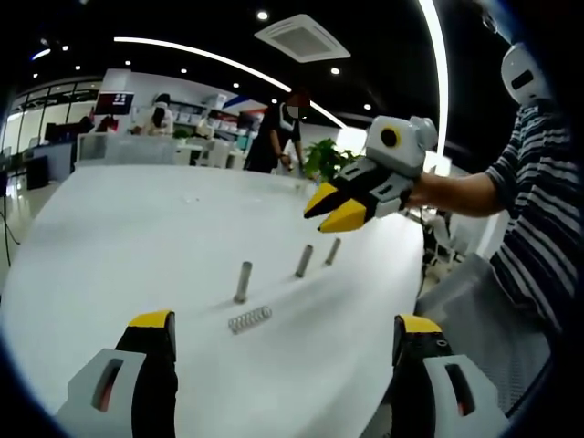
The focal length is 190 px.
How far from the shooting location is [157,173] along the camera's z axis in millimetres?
689

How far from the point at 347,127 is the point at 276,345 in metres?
5.838

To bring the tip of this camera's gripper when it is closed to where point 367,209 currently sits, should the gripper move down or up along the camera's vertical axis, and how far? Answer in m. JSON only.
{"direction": "up", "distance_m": 0.076}

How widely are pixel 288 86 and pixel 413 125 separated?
198.38 inches

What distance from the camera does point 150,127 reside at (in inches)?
60.18

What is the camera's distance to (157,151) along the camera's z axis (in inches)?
34.59

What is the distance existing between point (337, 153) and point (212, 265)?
804 millimetres

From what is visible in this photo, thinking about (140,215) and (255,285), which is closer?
(255,285)

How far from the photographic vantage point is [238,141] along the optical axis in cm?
380.8

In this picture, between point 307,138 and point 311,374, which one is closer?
point 311,374

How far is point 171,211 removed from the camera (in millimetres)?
405

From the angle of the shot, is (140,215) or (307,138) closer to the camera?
(140,215)

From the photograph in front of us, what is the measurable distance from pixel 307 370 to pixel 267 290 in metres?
0.131

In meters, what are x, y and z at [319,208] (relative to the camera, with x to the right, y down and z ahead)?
(0.032, -0.019, 0.199)

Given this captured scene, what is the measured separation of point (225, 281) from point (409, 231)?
1.136m

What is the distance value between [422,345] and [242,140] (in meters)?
4.339

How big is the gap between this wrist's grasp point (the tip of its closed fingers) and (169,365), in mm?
82

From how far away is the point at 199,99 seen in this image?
146.92 inches

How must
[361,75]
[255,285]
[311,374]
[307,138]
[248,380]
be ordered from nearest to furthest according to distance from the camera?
1. [248,380]
2. [311,374]
3. [255,285]
4. [361,75]
5. [307,138]

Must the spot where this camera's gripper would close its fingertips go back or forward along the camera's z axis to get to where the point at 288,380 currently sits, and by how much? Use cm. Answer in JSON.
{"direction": "forward", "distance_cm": 2.8}

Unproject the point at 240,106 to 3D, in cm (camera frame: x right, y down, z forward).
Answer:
(-132.4, -325.4, 439.6)

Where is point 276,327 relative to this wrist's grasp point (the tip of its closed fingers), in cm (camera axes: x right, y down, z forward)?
(-1.9, 6.1, 9.3)

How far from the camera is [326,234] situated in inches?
21.68

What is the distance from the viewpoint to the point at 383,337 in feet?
0.730

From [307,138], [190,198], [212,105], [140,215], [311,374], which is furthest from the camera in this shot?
[307,138]

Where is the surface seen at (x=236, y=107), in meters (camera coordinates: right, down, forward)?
(-1.412, -3.207, 4.357)

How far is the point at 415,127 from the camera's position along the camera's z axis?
16.6 centimetres
